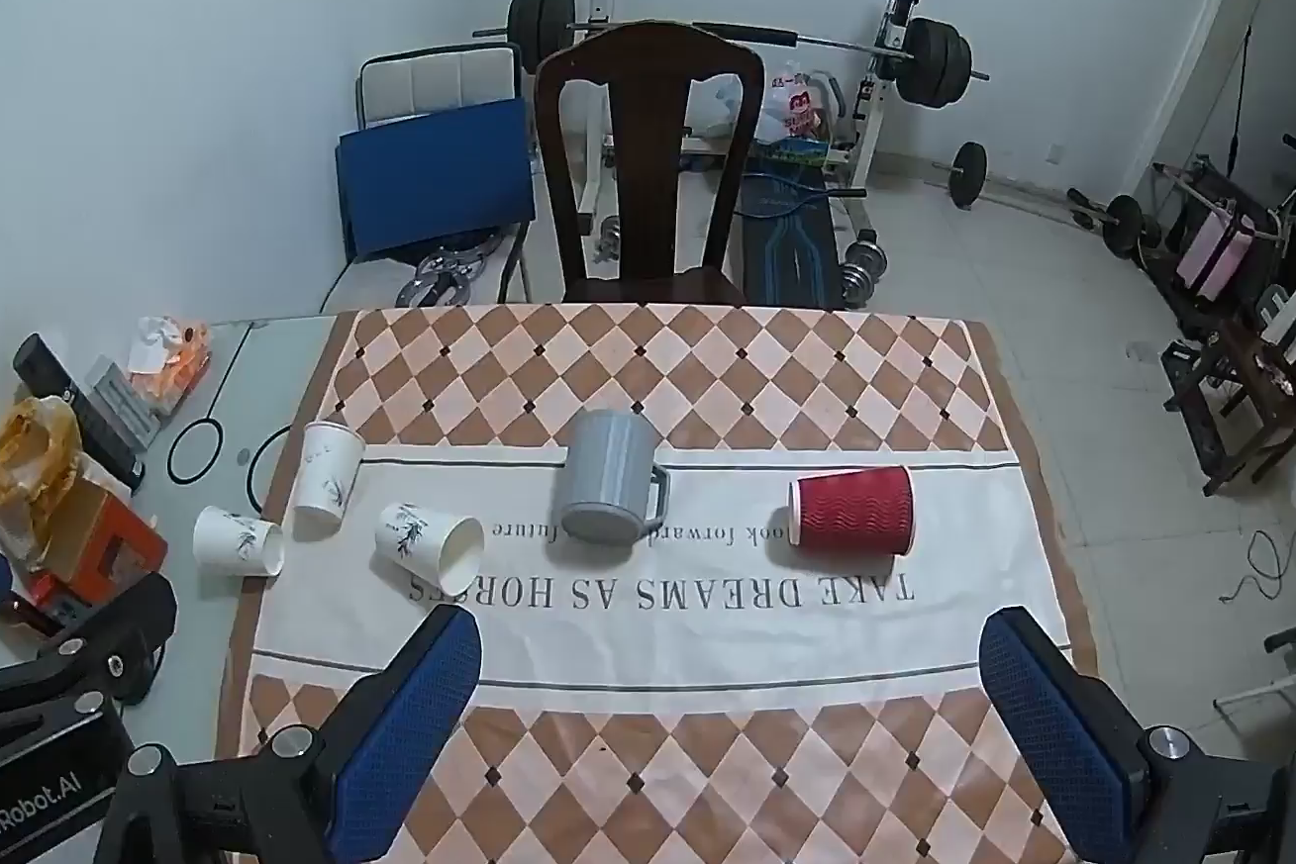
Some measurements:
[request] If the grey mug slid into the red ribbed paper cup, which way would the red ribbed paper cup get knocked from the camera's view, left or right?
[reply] Right
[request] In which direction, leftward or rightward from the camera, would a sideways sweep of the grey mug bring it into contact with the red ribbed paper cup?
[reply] Rightward
